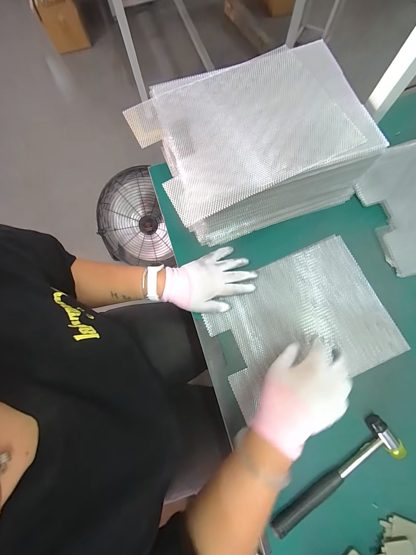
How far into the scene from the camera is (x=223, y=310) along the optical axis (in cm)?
43.2

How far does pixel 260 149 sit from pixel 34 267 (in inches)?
14.48

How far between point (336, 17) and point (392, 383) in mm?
1877

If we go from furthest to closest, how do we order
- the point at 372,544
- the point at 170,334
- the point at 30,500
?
1. the point at 170,334
2. the point at 372,544
3. the point at 30,500

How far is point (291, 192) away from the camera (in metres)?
0.40

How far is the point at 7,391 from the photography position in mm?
184

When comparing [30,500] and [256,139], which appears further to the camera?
[256,139]

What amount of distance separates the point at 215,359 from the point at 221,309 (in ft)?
0.31

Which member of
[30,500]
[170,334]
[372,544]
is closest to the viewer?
[30,500]

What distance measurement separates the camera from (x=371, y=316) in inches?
16.93

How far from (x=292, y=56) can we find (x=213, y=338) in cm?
53.7

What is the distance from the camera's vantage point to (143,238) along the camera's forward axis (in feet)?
3.26

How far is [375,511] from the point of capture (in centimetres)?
36.1

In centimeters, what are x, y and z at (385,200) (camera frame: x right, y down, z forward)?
(37.3, -16.1, 47.9)

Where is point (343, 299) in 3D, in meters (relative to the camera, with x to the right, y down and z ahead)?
(0.262, 0.043, 0.441)

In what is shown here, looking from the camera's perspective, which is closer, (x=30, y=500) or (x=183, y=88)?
(x=30, y=500)

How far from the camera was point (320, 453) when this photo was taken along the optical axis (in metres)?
0.39

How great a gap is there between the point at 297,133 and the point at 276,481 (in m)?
0.49

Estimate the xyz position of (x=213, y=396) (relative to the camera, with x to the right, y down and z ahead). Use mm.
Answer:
(16, 335, 640)

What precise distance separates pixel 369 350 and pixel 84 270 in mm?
536

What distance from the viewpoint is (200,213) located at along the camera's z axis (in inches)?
13.60

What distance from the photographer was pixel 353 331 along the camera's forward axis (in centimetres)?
42.5

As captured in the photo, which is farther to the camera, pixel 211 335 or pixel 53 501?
pixel 211 335
